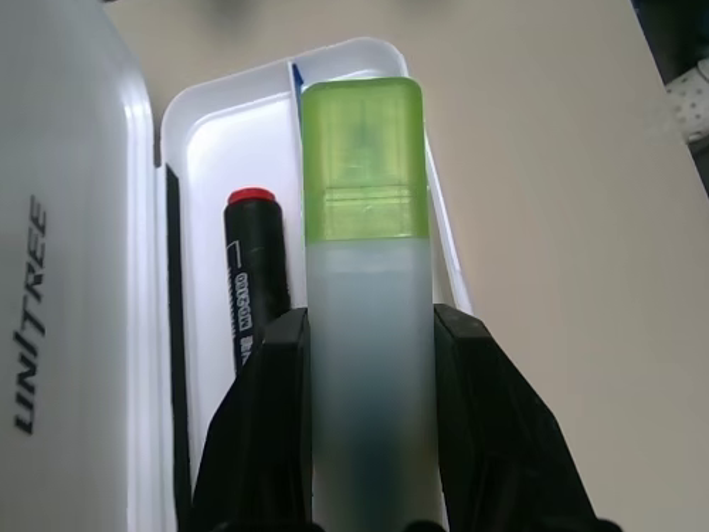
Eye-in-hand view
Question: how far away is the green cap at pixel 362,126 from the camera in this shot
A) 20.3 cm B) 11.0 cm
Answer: B

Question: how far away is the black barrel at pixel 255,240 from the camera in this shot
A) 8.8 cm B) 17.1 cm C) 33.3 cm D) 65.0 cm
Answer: B

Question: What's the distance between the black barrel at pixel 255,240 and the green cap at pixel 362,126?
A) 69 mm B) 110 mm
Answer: A

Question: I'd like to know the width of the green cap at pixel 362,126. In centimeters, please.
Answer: 2.4 cm.

